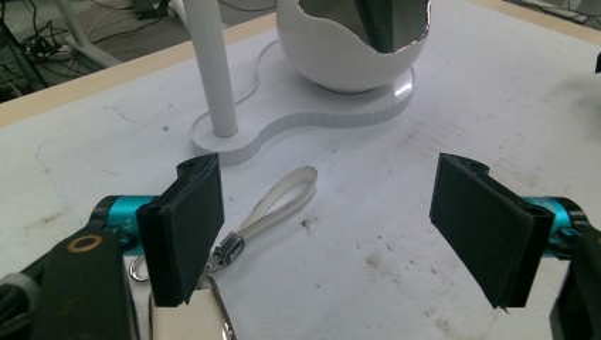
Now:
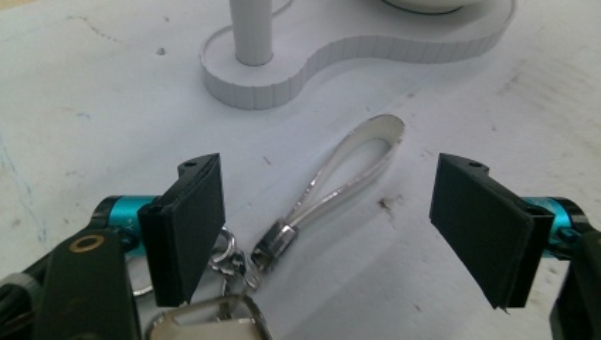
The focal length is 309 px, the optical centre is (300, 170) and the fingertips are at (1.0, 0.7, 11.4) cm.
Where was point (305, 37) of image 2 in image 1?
[261, 116]
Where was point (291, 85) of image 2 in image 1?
[248, 149]
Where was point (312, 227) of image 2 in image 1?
[256, 238]
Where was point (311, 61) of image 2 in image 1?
[263, 132]
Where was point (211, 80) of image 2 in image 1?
[196, 147]
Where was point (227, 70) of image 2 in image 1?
[207, 141]
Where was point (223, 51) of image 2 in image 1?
[205, 128]
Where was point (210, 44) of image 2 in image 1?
[197, 123]
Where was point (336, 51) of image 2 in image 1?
[283, 123]
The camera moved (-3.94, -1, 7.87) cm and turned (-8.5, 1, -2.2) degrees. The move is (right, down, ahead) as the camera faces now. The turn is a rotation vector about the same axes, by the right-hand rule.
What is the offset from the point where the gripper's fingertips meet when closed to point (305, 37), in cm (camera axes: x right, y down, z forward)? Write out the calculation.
In image 1: (261, 116)
Lens distortion: small
Corrected for the turn = (261, 116) rotated by (8.5, -1, 2.2) degrees = (257, 65)
Shift in x = 257 − 305 = -48 px
Pixels from centre = 257 − 300 = -43 px
Depth = (focal length × move right − pixels from centre × move ahead) ÷ shift = (309 × (-3.94) − (-43) × 7.87) ÷ (-48) = (-1217.46 − (-338.41)) ÷ (-48) = -879.05 ÷ (-48) = 18.3 cm
Right of the camera = (x − centre x) × depth ÷ focal length = (305 − 300) × 18.3 ÷ 309 = 0.3 cm
Down from the camera = (y − centre y) × depth ÷ focal length = (37 − 170) × 18.3 ÷ 309 = -7.9 cm
From the fingertips = (right, down, depth) − fingertips = (0.3, -7.9, 18.3) − (1.0, 0.7, 11.4) = (-0.7, -8.6, 6.9) cm
Is that point where the fingertips would close? no
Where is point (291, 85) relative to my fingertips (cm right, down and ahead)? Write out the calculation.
In image 1: (248, 149)
Lens distortion: small
Corrected for the turn = (248, 149) rotated by (8.5, -1, 2.2) degrees = (243, 100)
Shift in x = 243 − 291 = -48 px
Pixels from centre = 243 − 300 = -57 px
Depth = (focal length × move right − pixels from centre × move ahead) ÷ shift = (309 × (-3.94) − (-57) × 7.87) ÷ (-48) = (-1217.46 − (-448.59)) ÷ (-48) = -768.87 ÷ (-48) = 16.0 cm
Right of the camera = (x − centre x) × depth ÷ focal length = (291 − 300) × 16.0 ÷ 309 = -0.5 cm
Down from the camera = (y − centre y) × depth ÷ focal length = (85 − 170) × 16.0 ÷ 309 = -4.4 cm
From the fingertips = (right, down, depth) − fingertips = (-0.5, -4.4, 16.0) − (1.0, 0.7, 11.4) = (-1.5, -5.1, 4.6) cm
Is that point where the fingertips would close? no
